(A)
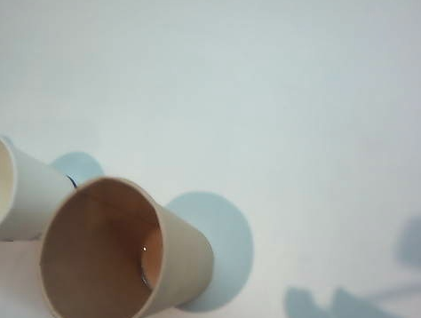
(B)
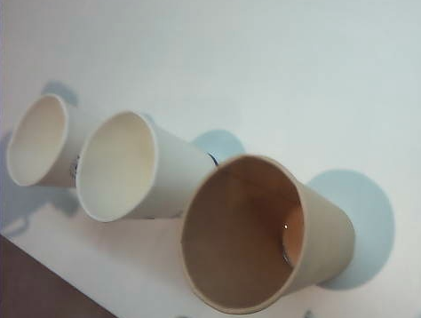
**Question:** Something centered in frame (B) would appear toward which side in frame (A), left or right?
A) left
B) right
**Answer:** A)

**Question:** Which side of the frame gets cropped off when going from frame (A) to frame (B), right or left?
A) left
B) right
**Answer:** B)

